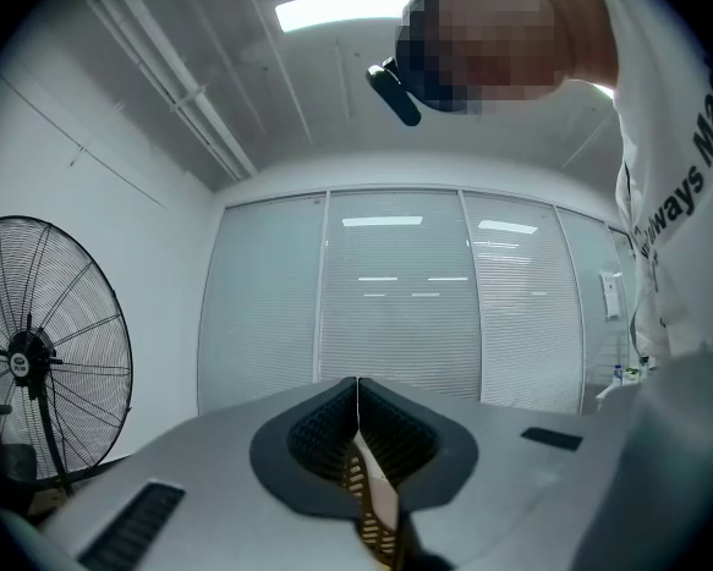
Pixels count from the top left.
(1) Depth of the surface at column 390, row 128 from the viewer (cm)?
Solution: 167.8 centimeters
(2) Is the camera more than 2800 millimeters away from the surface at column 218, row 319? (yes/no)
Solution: no
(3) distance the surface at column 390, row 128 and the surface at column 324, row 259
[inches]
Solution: 67.2 inches
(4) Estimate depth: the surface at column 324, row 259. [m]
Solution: 1.343 meters
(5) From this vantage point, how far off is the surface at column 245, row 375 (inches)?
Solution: 46.9 inches
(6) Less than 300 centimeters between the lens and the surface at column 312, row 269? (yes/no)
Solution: yes
